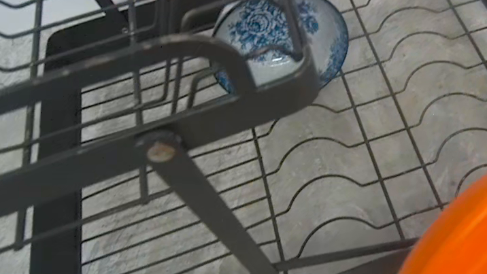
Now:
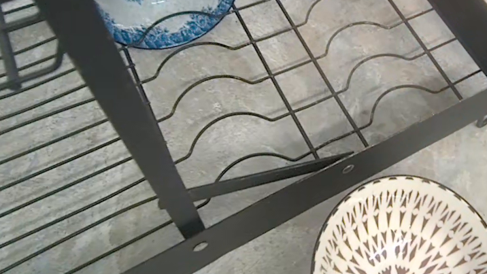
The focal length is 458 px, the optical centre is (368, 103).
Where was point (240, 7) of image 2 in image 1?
[346, 71]
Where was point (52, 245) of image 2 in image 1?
[177, 273]
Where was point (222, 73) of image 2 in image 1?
[324, 134]
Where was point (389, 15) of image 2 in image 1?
out of view
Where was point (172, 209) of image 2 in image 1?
out of view
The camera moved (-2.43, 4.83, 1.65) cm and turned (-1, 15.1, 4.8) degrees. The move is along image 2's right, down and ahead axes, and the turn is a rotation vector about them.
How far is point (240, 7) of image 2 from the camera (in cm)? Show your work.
Same point in image 1: (346, 71)
Lens distortion: small, but non-square pixels can throw off triangulation
Depth ≈ 40.6 cm
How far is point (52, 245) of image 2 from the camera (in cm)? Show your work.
Same point in image 1: (177, 273)
Lens distortion: small, but non-square pixels can throw off triangulation
Depth ≈ 29.8 cm
